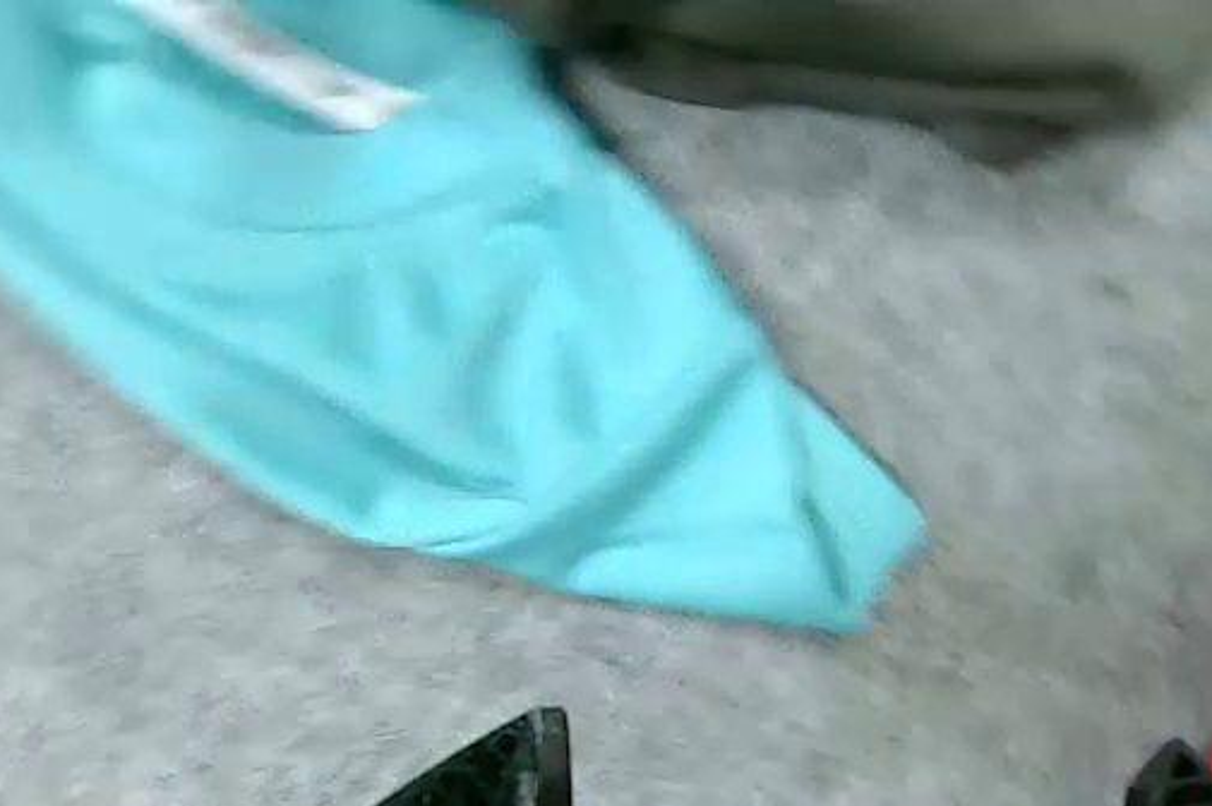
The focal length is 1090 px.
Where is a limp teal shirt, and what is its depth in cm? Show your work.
Location: (476, 385)
Opposite edges: (245, 480), (538, 85)
Size in pixels = √((538 − 245)² + (480 − 85)²) = 492 px
Physical size ≈ 8.9 cm
Distance from the camera = focal length × physical size / size in pixels = 1090 × 8.9 / 492 = 19.7 cm
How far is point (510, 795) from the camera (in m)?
0.117
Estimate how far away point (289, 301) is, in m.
0.193
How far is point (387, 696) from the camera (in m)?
0.231
